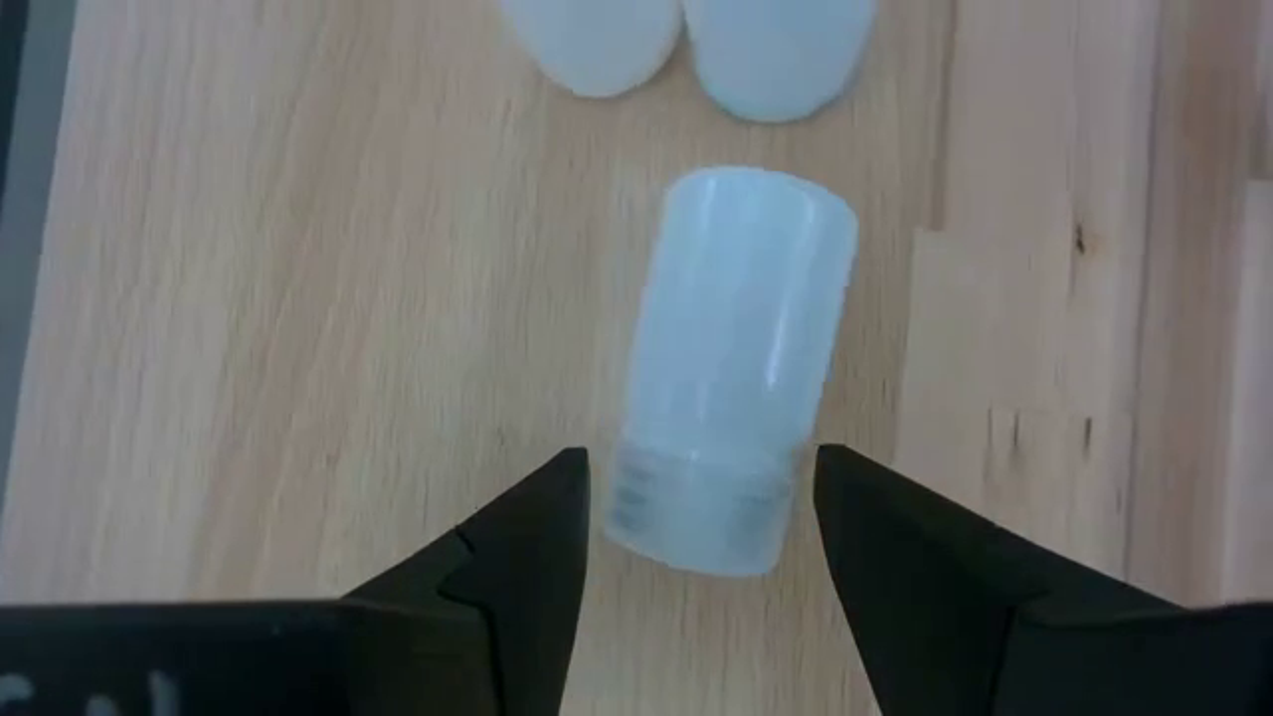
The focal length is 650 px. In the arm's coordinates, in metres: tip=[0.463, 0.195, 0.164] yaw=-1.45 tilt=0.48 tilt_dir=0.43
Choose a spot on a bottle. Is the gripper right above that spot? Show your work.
Bottle: at (770, 82)
Where the gripper would land: (707, 473)
Offset right in the image ≈ 0.014 m
Offset up in the image ≈ 0.071 m
Image right, in the arm's axes = (cos(yaw), sin(yaw)) = (cos(-1.45), sin(-1.45)) = (0.121, -0.993)
Image up, in the arm's axes = (-sin(yaw), cos(yaw)) = (0.993, 0.121)
Move = offset right × image right + offset up × image up = 0.014 × (0.121, -0.993) + 0.071 × (0.993, 0.121) = (0.072, -0.005) m
New position = tip + move = (0.463, 0.195) + (0.072, -0.005) = (0.535, 0.190) m
Distance to move = √(0.072² + (-0.005)²) = 0.072 m
Lined up (within 0.02 m)? 0.072 ≥ 0.02, so no
